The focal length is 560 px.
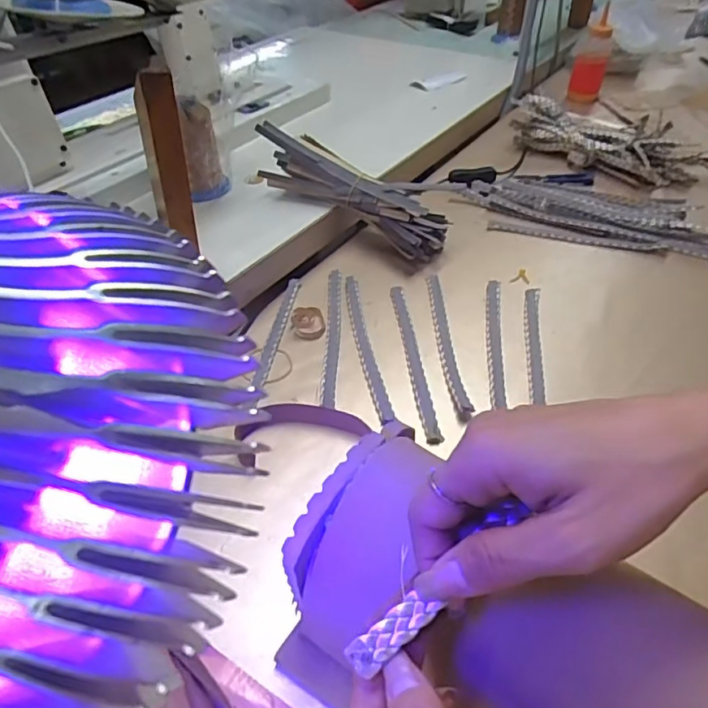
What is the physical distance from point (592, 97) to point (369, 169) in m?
0.483

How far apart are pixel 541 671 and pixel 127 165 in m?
0.660

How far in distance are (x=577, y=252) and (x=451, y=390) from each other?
26.6 cm

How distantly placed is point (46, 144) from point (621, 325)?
653mm

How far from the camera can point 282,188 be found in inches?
25.53

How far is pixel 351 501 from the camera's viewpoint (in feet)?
0.930

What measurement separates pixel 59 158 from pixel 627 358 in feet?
2.141

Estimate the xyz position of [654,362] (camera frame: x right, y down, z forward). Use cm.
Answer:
(26.5, 0.7, 50.6)

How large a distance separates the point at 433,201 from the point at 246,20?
78.1 centimetres

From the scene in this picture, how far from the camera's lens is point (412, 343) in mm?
520

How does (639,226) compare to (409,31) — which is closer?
(639,226)

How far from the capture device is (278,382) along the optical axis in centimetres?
49.1

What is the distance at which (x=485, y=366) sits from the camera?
49.6cm

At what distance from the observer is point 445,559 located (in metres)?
0.223

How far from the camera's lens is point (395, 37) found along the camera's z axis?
115.4 centimetres

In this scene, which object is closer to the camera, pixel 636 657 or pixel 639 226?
pixel 636 657

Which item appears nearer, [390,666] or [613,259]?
[390,666]

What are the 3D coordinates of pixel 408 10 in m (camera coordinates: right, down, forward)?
(0.129, -0.805, 1.295)

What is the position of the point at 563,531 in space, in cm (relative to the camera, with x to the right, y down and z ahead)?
(7.3, 6.2, 20.1)

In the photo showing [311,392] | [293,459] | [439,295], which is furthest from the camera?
[439,295]

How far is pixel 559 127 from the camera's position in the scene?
2.555ft

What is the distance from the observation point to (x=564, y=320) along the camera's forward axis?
53.9 cm

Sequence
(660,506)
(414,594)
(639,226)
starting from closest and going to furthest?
(660,506) → (414,594) → (639,226)
